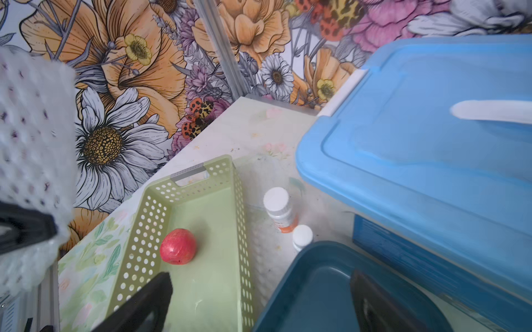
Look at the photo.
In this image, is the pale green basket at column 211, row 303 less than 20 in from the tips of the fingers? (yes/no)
Yes.
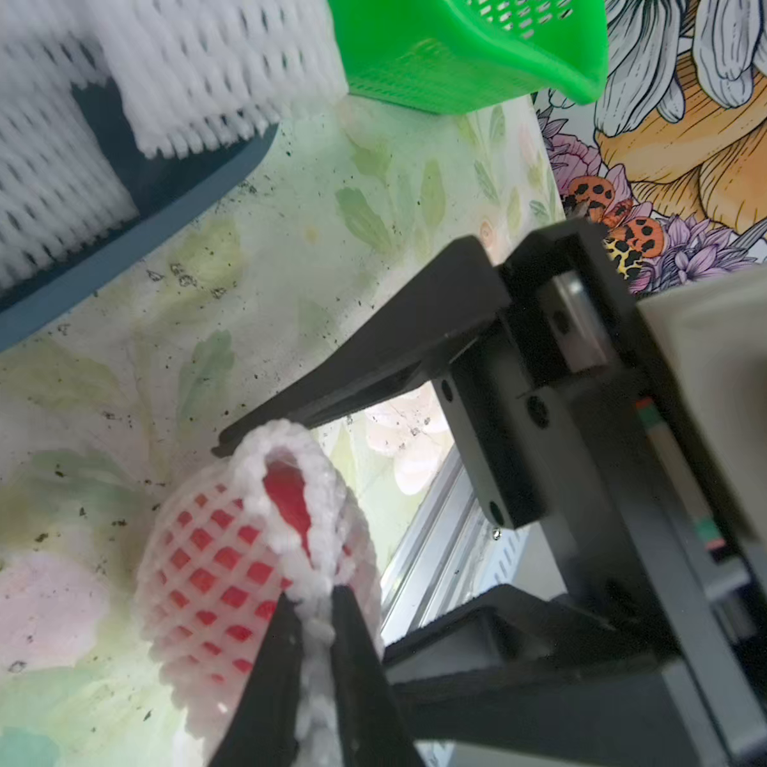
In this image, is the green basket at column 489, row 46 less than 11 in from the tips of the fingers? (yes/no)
Yes.
